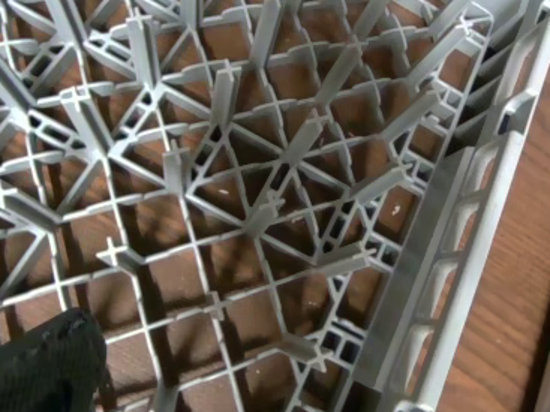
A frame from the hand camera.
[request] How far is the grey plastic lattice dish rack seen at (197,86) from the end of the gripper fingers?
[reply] approximately 10.5 inches
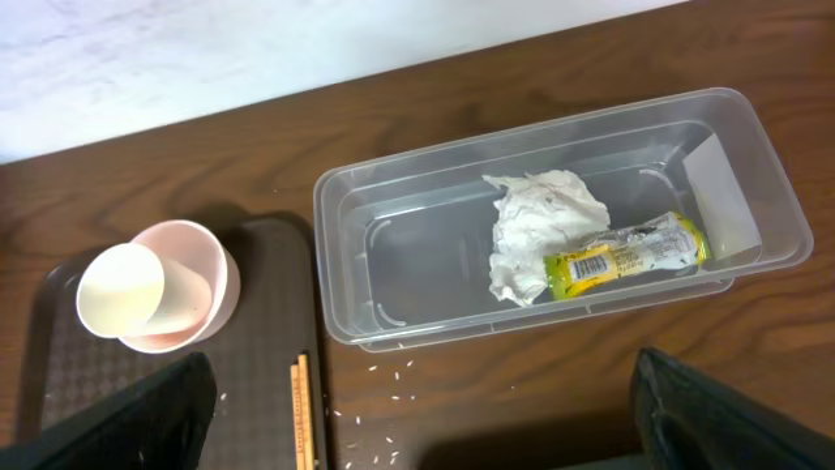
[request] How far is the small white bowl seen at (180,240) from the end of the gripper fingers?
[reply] approximately 14.9 inches
